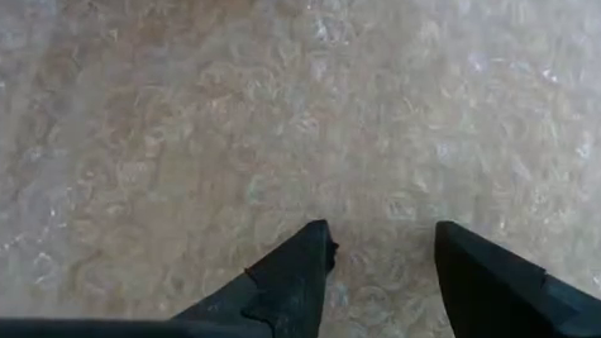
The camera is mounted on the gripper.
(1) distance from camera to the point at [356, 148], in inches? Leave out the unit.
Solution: 4.3
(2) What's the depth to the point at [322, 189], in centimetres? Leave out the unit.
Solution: 10.8
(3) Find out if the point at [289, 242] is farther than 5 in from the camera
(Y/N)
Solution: N.
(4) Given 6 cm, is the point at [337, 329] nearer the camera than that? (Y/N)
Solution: N.
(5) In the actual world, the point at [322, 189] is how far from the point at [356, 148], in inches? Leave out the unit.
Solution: 0.6
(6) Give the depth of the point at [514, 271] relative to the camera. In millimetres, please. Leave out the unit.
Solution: 71
